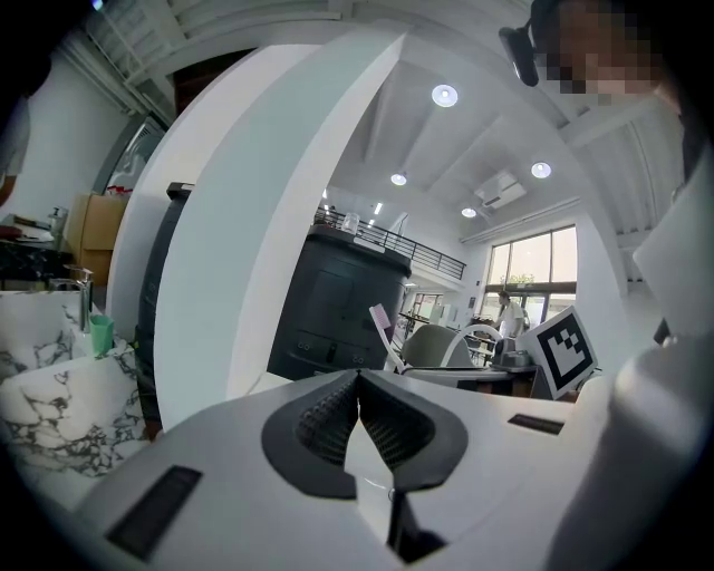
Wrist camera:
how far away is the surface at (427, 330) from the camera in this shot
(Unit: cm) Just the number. 86.0
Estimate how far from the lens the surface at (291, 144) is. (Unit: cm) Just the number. 25.1
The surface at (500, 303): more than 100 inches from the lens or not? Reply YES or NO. YES.
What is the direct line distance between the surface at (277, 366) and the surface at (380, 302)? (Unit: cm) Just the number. 51.0
